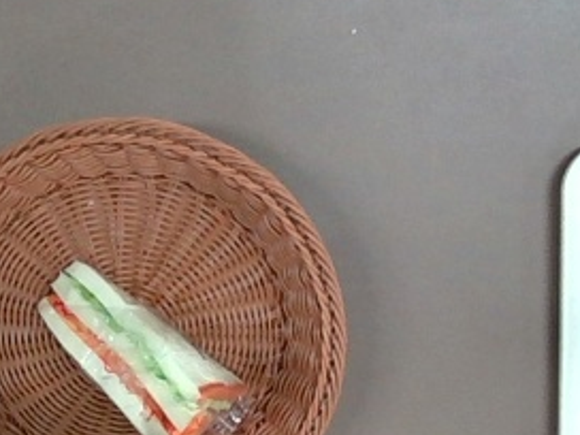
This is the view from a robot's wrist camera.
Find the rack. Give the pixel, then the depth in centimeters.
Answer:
I can't tell, because I don't see any rack.
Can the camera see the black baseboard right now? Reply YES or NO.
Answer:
NO.
